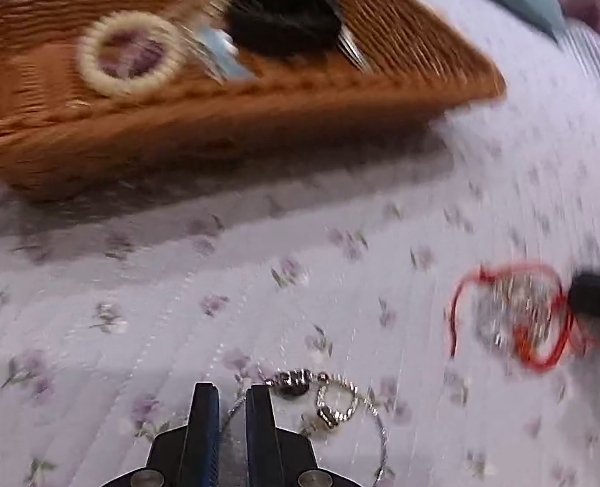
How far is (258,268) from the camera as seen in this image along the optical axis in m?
0.168

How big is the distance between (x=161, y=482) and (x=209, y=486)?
0.012 metres

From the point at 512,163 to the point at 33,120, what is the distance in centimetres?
28.4

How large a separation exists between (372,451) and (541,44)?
0.682 meters

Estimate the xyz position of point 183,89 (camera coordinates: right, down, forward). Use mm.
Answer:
(-36, -51, 130)

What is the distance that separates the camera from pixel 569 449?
151 mm

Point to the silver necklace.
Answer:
(331, 408)

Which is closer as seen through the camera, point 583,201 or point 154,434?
point 154,434

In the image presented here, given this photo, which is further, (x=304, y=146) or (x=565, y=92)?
(x=565, y=92)

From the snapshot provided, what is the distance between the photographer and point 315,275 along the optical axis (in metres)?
0.174

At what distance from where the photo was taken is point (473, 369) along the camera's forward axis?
16.7 cm

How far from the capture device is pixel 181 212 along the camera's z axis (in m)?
0.174

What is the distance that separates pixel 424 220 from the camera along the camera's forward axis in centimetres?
21.3

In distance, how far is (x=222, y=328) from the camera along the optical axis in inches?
5.76

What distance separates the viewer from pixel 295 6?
0.811 ft

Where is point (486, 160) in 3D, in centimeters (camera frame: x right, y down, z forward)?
(12.6, -5.7, 26.6)

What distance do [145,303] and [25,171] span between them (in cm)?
6.6

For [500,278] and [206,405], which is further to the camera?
[500,278]
